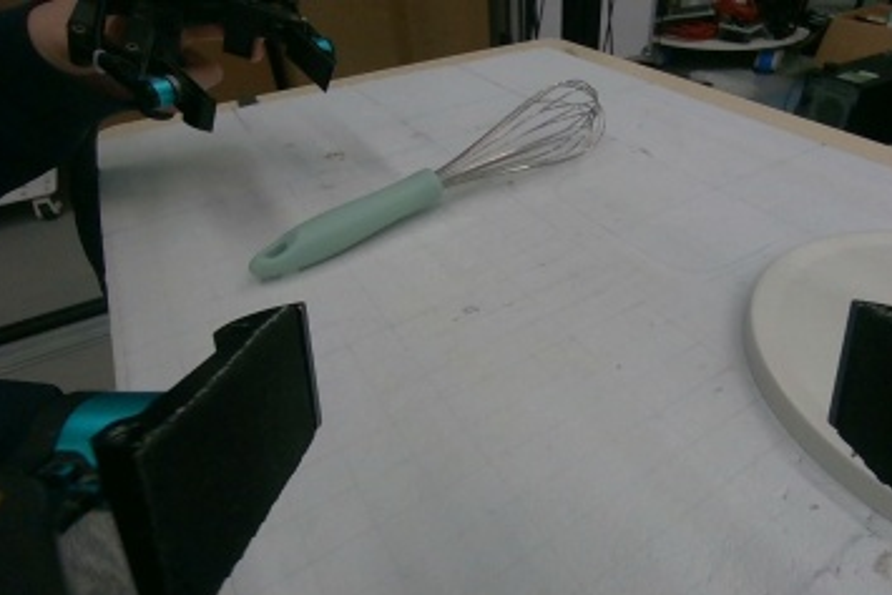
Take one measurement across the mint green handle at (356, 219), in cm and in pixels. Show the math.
Real span ≈ 12.7 cm
Endpoints: (251, 272), (438, 179)
Span in the image = √((438 - 251)² + (272 - 179)²) = 209 px
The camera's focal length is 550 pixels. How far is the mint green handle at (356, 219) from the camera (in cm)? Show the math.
Depth = focal length × real span / span in the image = 550 × 12.7 / 209 = 33.4 cm
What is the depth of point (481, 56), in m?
0.669
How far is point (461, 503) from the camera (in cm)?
20.0
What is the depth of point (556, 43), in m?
0.711
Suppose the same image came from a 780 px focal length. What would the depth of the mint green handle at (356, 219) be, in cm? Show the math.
Depth = focal length × real span / span in the image = 780 × 12.7 / 209 = 47.4 cm
